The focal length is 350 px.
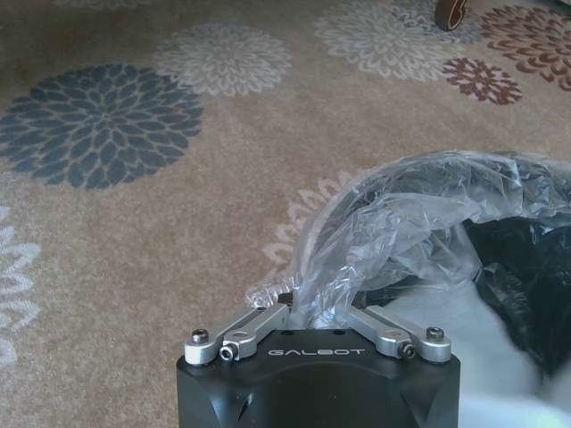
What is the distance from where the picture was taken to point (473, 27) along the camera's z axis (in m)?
1.14

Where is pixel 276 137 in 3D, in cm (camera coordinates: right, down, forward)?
(-2.4, -16.5, 71.8)

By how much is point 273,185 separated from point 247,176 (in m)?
0.05

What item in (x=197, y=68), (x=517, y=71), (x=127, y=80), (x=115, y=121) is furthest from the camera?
(x=517, y=71)

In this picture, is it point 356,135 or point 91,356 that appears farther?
point 356,135

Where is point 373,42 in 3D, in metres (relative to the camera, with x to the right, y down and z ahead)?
(0.244, -0.505, 0.999)

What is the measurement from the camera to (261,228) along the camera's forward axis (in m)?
0.58

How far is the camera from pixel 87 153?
63.6 centimetres

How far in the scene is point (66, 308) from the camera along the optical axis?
1.543ft

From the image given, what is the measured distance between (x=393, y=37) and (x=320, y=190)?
2.201 ft

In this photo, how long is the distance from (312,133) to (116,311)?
494 millimetres

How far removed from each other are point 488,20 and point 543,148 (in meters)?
0.64

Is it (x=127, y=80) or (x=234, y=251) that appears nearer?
(x=234, y=251)

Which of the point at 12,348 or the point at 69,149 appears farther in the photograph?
the point at 69,149

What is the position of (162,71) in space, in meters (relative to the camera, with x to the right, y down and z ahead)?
(-0.290, -0.340, 0.808)

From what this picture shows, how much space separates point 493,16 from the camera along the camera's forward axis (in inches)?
47.32

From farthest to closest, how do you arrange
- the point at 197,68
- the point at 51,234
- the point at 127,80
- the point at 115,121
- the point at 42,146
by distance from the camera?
the point at 197,68 → the point at 127,80 → the point at 115,121 → the point at 42,146 → the point at 51,234

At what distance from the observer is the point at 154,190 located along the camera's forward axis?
0.60m

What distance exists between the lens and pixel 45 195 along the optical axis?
0.57 m

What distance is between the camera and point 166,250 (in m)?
0.54

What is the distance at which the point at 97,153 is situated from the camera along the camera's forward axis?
2.097ft

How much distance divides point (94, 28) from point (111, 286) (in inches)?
29.17

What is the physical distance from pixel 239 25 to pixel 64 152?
1.984 feet
